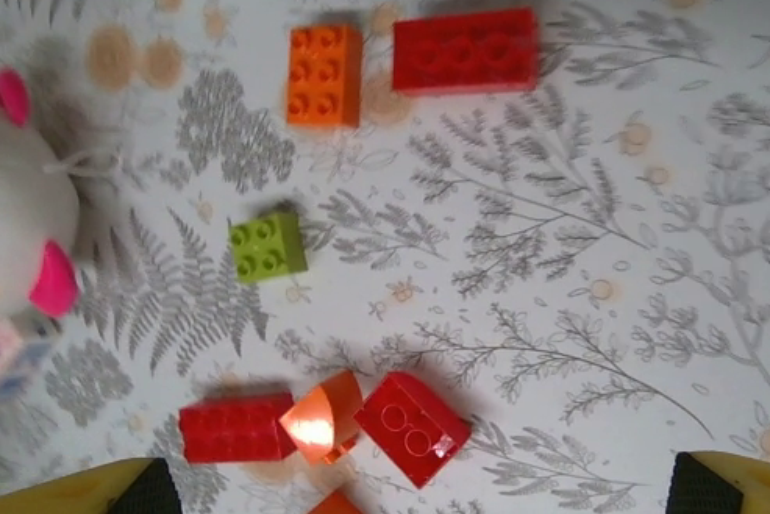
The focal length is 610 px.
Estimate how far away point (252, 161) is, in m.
0.335
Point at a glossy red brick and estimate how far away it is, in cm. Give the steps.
Position in the image: (233, 430)
Opposite edges: (235, 398), (238, 462)
Apparent span = sqrt((238 - 235)**2 + (462 - 398)**2) = 64 px
Actual span ~ 3.4 cm
Depth = focal length * actual span / apparent span = 610 * 3.4 / 64 = 32.4 cm
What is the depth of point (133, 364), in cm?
37.4
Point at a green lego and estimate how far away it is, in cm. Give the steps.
Position in the image: (267, 250)
Opposite edges: (233, 254), (300, 239)
Apparent span = sqrt((300 - 233)**2 + (254 - 239)**2) = 69 px
Actual span ~ 3.6 cm
Depth = focal length * actual span / apparent span = 610 * 3.6 / 69 = 31.8 cm
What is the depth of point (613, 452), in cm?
27.4
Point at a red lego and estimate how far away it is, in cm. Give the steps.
Position in the image: (403, 414)
Opposite edges: (375, 391), (448, 460)
Apparent span = sqrt((448 - 375)**2 + (460 - 391)**2) = 100 px
Actual span ~ 4.6 cm
Depth = focal length * actual span / apparent span = 610 * 4.6 / 100 = 28.1 cm
